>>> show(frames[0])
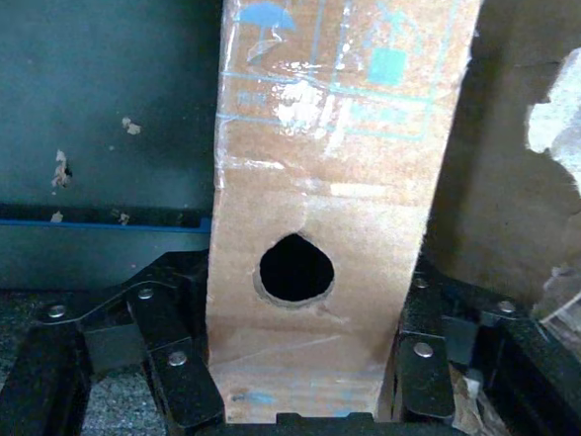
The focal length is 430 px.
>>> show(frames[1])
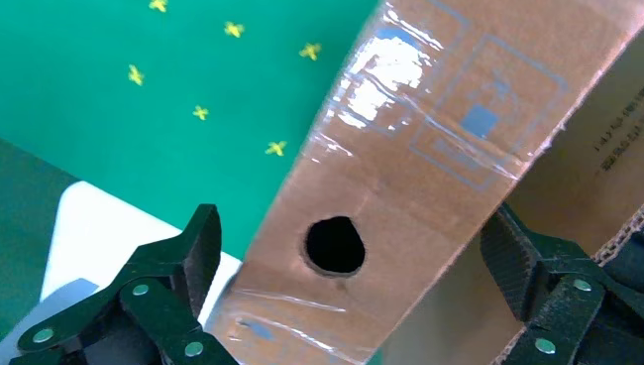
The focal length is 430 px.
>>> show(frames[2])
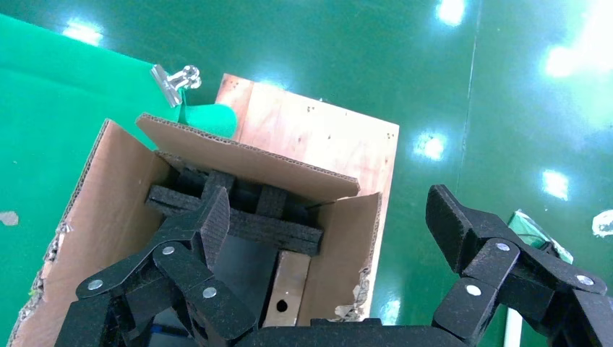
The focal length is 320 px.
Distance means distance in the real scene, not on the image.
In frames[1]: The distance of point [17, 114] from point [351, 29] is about 34 cm.
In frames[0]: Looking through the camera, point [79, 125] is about 22 cm away.
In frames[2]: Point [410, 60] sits 57 cm from the camera.
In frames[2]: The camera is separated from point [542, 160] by 60 cm.
